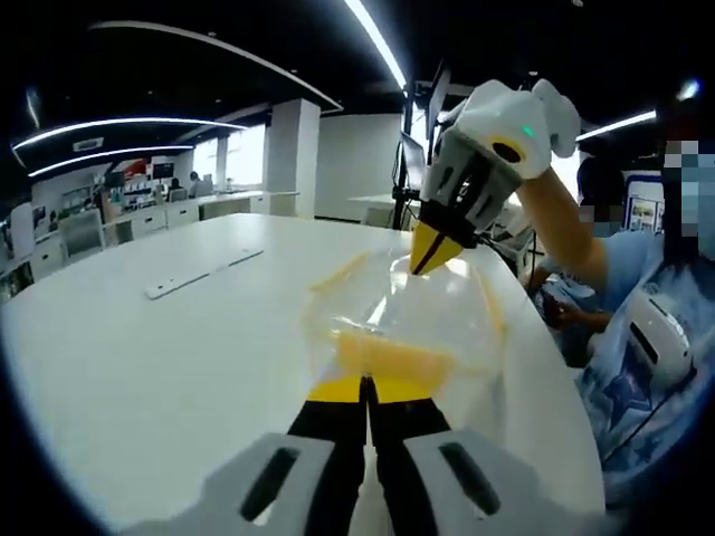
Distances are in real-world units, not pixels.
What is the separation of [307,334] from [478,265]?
0.457 meters

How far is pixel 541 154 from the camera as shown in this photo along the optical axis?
112 millimetres

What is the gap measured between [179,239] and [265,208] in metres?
2.717

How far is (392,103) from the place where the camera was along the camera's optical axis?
14.058 feet

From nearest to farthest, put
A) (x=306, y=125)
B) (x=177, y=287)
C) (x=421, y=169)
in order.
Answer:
1. (x=177, y=287)
2. (x=421, y=169)
3. (x=306, y=125)

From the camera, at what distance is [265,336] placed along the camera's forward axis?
239 mm

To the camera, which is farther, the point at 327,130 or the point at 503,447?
the point at 327,130

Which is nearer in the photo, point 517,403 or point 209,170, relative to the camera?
point 517,403

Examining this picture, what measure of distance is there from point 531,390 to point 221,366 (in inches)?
12.04

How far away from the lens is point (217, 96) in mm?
2916

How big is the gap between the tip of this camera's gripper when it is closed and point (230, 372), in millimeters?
143

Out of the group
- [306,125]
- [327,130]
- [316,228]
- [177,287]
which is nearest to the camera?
[177,287]

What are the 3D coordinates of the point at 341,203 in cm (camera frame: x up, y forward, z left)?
(145.9, 530.4, 51.9)

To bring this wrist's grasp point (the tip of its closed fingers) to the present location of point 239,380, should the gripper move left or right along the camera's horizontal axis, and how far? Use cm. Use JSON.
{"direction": "left", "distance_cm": 10.9}

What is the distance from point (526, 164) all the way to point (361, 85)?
4730 mm

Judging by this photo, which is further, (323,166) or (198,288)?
(323,166)

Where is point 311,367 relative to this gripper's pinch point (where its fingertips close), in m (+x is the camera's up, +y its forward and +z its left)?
(-0.044, 0.079, 0.047)

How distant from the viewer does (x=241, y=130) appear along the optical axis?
4918 millimetres

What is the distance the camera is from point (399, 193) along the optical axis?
1.001 metres

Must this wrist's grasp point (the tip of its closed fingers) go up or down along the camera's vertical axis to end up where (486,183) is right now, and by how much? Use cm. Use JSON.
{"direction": "up", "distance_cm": 12.4}

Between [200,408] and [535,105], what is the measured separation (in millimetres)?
343

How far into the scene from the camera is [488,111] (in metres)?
0.117

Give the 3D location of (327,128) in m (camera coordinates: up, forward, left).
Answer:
(3.289, 4.901, 0.855)

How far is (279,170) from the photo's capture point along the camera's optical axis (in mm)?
4288

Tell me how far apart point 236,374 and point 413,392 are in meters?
0.172

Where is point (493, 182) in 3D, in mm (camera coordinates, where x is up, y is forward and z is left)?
(75, 177, -115)

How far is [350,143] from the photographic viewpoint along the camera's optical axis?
4.860 meters
